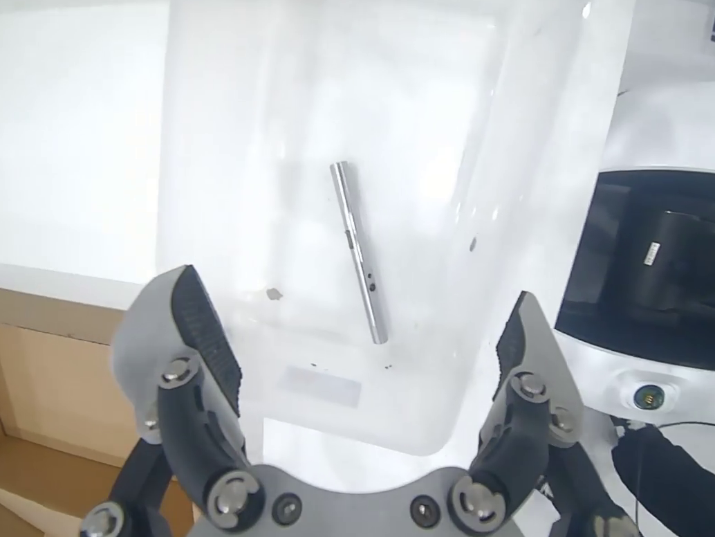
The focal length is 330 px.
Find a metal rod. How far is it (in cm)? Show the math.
Position in the image: (356, 239)
Edge pixels: (337, 162), (382, 343)
Span in the image = √((382 - 337)² + (343 - 162)²) = 187 px
True span ≈ 15.4 cm
Depth = focal length × true span / span in the image = 330 × 15.4 / 187 = 27.2 cm
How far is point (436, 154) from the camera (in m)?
0.25
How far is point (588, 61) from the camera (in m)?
0.21
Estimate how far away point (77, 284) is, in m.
0.32
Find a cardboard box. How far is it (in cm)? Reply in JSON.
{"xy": [33, 416], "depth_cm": 37.1}
